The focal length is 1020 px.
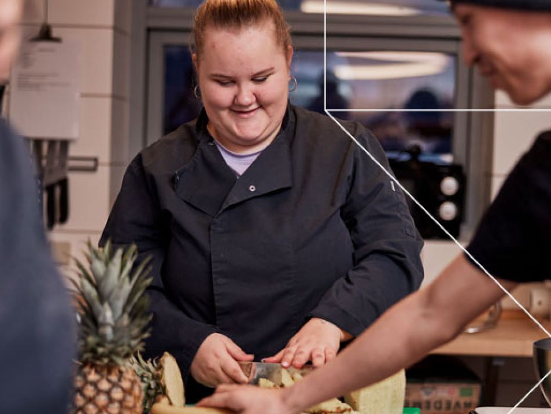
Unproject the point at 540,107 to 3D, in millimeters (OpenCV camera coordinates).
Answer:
(378, -142, 1463)

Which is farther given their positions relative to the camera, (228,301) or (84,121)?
(84,121)

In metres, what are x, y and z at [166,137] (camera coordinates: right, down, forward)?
(-0.21, -0.13, 1.95)

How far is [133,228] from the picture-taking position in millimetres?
1865

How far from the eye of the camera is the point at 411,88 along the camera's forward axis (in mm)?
3721

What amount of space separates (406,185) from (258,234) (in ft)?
5.47

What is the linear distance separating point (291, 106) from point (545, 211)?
87 centimetres

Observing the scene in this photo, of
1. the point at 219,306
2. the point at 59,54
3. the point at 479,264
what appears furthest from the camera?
the point at 59,54

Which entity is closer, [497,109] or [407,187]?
[497,109]

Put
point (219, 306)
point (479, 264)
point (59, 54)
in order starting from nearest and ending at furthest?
point (479, 264)
point (219, 306)
point (59, 54)

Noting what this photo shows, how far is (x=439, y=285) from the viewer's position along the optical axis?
4.16ft

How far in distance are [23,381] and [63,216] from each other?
98.2 inches

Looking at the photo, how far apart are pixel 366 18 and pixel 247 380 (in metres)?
2.27

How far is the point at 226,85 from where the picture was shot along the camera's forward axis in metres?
1.76

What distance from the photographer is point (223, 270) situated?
1.82 meters

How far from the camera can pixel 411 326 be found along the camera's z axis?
1287mm

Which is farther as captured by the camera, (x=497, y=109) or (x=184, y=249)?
(x=184, y=249)

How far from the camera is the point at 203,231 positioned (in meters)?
1.83

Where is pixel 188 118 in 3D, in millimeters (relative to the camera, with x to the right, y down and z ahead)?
(-319, -326, 3773)

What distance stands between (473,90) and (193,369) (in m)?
2.24

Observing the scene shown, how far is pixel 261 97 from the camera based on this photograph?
1.77m

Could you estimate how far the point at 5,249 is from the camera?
0.88 m

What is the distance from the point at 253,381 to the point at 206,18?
63 cm
